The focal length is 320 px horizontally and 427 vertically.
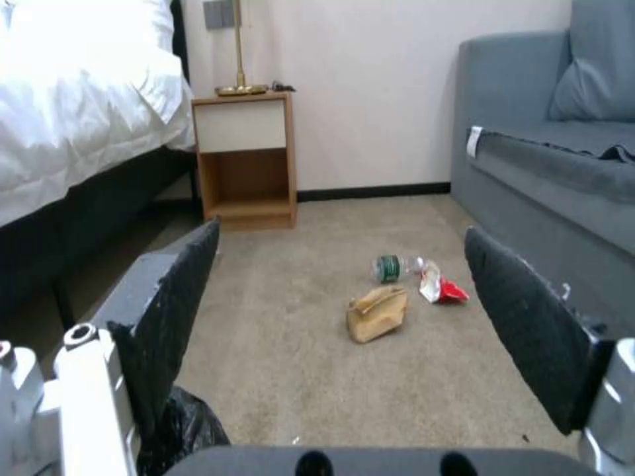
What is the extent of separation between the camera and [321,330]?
870 mm

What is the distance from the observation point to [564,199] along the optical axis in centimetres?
83.5

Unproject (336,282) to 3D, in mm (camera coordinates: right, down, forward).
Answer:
(63, 113, 1064)

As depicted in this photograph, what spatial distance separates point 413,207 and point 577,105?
0.720 m

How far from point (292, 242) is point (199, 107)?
1.843ft

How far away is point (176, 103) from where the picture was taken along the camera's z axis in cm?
107.7

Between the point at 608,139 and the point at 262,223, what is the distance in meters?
1.209

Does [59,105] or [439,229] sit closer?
[59,105]

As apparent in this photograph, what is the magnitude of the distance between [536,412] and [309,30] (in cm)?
145.5

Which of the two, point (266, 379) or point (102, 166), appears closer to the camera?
point (266, 379)

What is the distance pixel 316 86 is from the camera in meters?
1.625

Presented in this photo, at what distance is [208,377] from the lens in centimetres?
74.7

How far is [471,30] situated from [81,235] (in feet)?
5.607

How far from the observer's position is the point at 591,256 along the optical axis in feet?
2.480

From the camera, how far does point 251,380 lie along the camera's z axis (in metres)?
0.734

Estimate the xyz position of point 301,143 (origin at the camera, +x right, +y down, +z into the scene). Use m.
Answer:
(-0.082, -0.366, 1.689)

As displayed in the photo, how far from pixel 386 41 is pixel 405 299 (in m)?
1.103

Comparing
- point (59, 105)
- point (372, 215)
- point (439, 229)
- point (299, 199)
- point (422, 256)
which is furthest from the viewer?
point (299, 199)

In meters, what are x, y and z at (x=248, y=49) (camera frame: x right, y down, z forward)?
(-0.338, -0.693, 1.587)

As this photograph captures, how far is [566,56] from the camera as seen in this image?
140.8 cm

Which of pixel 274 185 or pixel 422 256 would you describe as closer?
pixel 422 256

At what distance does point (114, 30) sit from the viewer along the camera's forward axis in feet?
4.151

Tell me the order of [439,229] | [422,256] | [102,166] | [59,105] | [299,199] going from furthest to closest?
[299,199] → [439,229] → [422,256] → [102,166] → [59,105]
